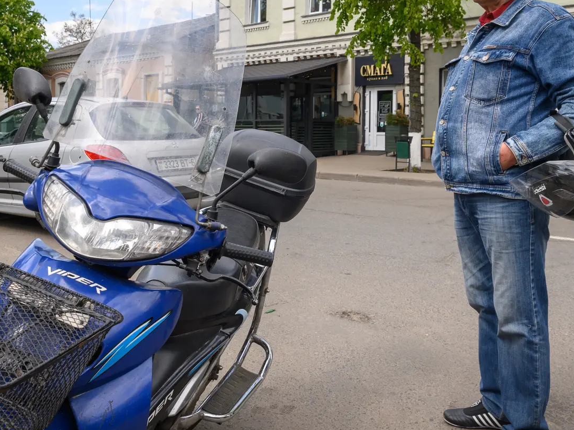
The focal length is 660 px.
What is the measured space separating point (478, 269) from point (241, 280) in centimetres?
102

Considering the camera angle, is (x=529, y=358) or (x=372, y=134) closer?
(x=529, y=358)

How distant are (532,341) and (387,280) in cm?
304

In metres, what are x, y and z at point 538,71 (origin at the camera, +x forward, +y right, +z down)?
(2.46, 0.94, -0.54)

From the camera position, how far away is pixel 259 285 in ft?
9.30

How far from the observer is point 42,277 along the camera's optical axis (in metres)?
1.89

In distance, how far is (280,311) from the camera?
475 cm

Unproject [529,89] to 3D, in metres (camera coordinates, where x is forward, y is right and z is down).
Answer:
(2.52, 0.93, -0.48)

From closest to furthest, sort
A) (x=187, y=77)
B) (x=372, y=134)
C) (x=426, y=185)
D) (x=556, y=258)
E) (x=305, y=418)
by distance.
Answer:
(x=187, y=77) → (x=305, y=418) → (x=556, y=258) → (x=426, y=185) → (x=372, y=134)

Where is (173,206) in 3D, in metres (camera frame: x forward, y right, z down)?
(1.92, -0.33, -0.03)

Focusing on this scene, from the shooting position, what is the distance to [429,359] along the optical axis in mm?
3869

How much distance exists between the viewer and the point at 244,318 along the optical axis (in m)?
2.56

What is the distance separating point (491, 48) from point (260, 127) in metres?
19.7

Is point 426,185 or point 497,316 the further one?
point 426,185

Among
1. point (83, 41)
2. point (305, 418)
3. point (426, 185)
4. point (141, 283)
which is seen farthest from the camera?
point (83, 41)

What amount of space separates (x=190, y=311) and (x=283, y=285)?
10.7 ft

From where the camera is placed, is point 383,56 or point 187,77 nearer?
point 187,77

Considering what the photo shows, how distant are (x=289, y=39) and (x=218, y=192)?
21072 millimetres

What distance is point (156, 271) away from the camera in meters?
2.32

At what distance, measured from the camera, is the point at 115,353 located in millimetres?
1787

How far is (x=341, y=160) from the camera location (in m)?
19.6

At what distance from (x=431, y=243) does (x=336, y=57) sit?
15.4 metres

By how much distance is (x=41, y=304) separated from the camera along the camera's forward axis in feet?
5.26
